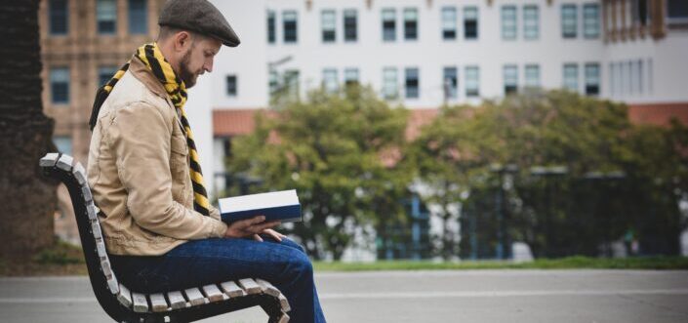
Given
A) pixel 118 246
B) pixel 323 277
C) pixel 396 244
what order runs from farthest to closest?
pixel 396 244
pixel 323 277
pixel 118 246

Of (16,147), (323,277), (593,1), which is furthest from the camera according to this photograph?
(593,1)

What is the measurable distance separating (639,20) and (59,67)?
40015 millimetres

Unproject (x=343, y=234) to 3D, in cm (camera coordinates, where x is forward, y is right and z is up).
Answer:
(3331, -3, -227)

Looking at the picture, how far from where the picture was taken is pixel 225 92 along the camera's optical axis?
69000mm

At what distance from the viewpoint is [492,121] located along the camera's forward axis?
43312 millimetres

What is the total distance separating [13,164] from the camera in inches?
477

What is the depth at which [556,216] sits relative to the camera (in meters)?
29.5

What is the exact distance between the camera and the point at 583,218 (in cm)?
2872

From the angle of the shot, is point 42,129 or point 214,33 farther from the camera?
point 42,129

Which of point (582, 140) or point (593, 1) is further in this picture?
point (593, 1)

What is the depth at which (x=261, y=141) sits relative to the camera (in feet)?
121

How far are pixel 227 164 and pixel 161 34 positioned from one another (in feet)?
108

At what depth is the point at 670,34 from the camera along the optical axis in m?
73.1

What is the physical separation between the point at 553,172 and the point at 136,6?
34.7m

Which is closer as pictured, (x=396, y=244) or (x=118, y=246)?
(x=118, y=246)

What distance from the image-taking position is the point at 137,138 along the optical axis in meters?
4.23

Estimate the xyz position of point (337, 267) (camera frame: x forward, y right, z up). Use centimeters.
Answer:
(1137, -7, -112)

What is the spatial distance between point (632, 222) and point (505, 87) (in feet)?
163

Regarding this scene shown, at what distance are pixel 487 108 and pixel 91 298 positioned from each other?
36.6 meters

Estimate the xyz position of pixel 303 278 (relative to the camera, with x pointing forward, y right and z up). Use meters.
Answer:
(4.48, -0.17, -0.49)

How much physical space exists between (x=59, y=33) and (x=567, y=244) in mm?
36231

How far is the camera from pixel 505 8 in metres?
77.2
